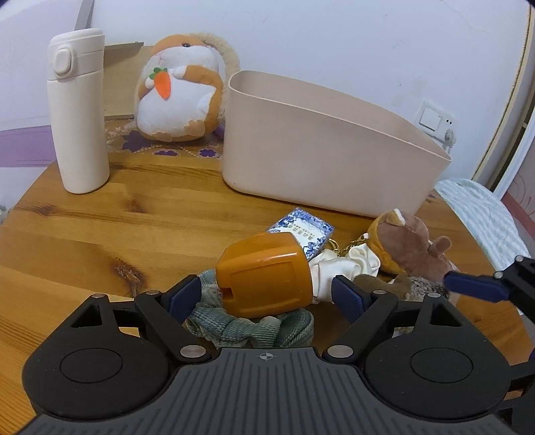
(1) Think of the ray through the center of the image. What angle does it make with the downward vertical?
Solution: Around 51 deg
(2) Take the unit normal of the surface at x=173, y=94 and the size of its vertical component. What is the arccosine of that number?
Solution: Around 66 deg
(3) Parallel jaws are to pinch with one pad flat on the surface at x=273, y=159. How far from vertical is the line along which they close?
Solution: Around 84 deg
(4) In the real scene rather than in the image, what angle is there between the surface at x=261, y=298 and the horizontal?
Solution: Around 60 deg
